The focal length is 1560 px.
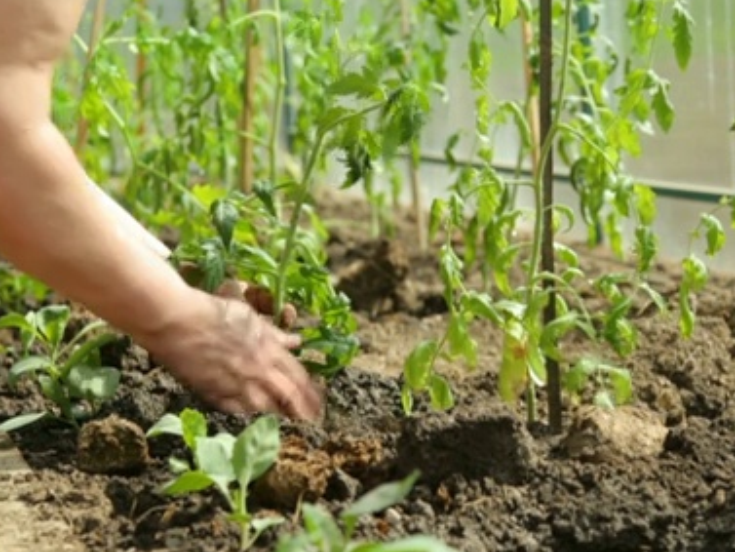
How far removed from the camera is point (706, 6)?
4.20 meters

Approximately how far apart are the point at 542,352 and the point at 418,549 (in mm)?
966

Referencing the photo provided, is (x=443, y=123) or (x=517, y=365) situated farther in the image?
(x=443, y=123)

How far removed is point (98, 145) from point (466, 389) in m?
2.17

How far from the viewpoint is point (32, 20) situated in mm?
1694

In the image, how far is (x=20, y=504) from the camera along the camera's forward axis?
2.07m

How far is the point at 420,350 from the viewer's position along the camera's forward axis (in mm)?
2296

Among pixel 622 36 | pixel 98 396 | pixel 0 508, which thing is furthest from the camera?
pixel 622 36

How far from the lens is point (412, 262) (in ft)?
15.5

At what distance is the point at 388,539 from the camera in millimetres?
1847

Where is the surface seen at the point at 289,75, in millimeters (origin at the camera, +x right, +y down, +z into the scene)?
(-372, -961, 7506)

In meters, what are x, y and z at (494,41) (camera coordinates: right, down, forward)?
(0.45, -0.83, 5.53)

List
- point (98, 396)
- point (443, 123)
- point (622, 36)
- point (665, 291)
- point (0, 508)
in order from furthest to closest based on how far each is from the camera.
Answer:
1. point (443, 123)
2. point (622, 36)
3. point (665, 291)
4. point (98, 396)
5. point (0, 508)

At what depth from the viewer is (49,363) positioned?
2587 mm

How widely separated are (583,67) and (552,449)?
1.53 meters

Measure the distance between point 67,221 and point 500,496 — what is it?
25.0 inches

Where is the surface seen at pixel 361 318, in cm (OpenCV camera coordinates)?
(-1, 10, 379)

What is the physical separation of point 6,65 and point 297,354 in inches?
37.4

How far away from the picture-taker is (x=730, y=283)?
3.86 m

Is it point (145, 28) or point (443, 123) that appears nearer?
point (145, 28)

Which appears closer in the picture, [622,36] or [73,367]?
[73,367]

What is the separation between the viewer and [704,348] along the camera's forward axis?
2.97 m

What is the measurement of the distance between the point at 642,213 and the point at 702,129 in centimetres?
162
